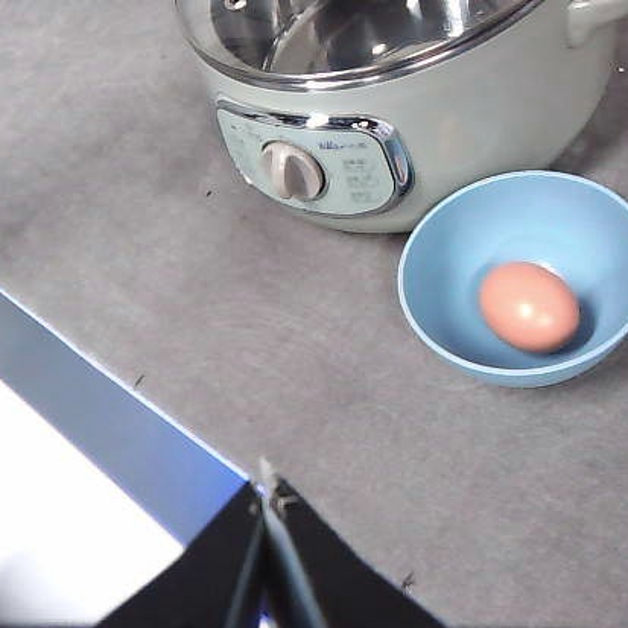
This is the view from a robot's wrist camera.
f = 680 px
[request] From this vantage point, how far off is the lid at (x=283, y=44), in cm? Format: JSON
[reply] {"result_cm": 44.3}
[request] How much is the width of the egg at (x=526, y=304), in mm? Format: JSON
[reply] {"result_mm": 53}
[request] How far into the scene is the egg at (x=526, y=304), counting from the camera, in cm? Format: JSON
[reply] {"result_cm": 35.5}
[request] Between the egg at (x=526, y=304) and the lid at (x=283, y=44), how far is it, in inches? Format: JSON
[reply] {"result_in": 9.1}
